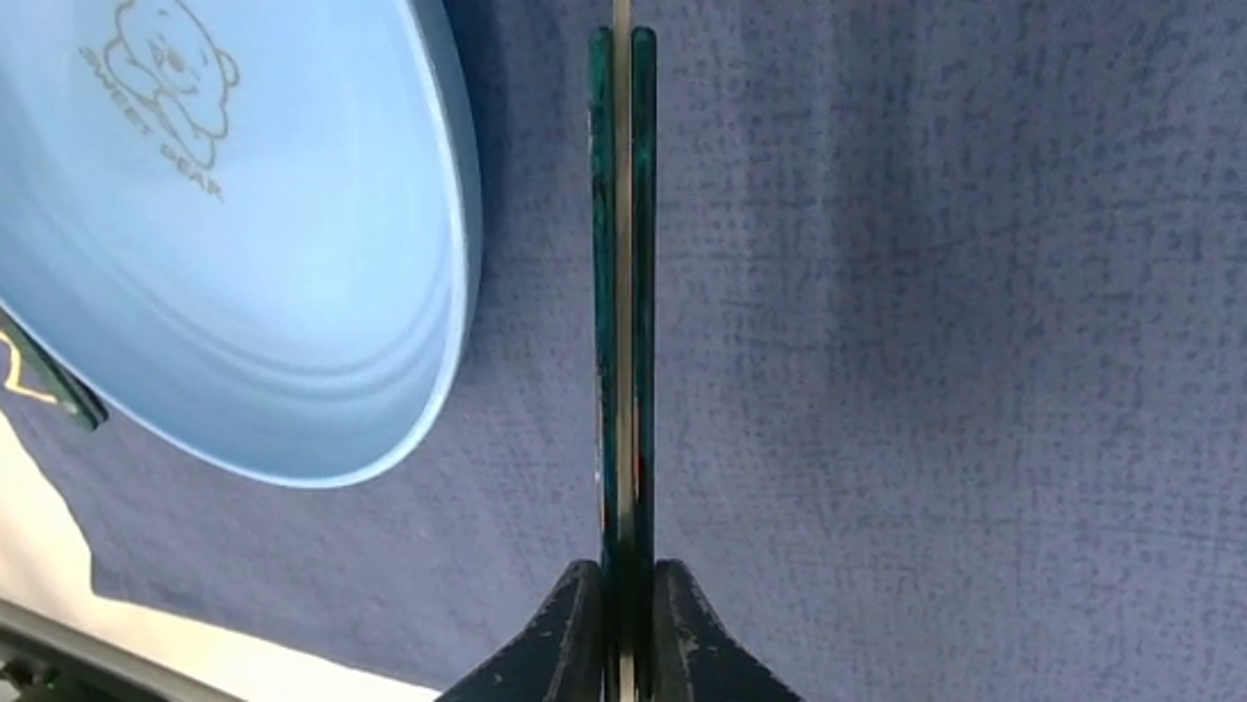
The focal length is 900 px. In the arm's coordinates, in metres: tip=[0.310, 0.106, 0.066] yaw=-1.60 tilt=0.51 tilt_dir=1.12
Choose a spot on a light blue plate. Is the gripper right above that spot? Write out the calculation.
Light blue plate: pixel (199, 135)
Going straight down, the gripper lands at: (741, 423)
Gap right in the picture ≈ -0.137 m
Gap up in the picture ≈ 0.038 m
Picture right, in the arm's axes = (cos(yaw), sin(yaw)) = (cos(-1.60), sin(-1.60)) = (-0.029, -1.000)
Picture up, in the arm's axes = (-sin(yaw), cos(yaw)) = (1.000, -0.029)
Move = gap right × picture right + gap up × picture up = -0.137 × (-0.029, -1.000) + 0.038 × (1.000, -0.029) = (0.042, 0.136) m
Goal = tip + move = (0.310, 0.106) + (0.042, 0.136) = (0.352, 0.242) m
Length of the move = √(0.042² + 0.136²) = 0.142 m
Lined up (within 0.02 m)? 0.142 ≥ 0.02, so no
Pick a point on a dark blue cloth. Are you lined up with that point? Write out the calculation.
Dark blue cloth: pixel (1020, 226)
Going straight down, the gripper lands at: (741, 423)
Gap right in the picture ≈ 0.041 m
Gap up in the picture ≈ 0.054 m
Picture right, in the arm's axes = (cos(yaw), sin(yaw)) = (cos(-1.60), sin(-1.60)) = (-0.029, -1.000)
Picture up, in the arm's axes = (-sin(yaw), cos(yaw)) = (1.000, -0.029)
Move = gap right × picture right + gap up × picture up = 0.041 × (-0.029, -1.000) + 0.054 × (1.000, -0.029) = (0.053, -0.043) m
Goal = tip + move = (0.310, 0.106) + (0.053, -0.043) = (0.363, 0.063) m
Length of the move = √(0.053² + (-0.043)²) = 0.068 m
Lined up (within 0.02 m)? 0.068 ≥ 0.02, so no
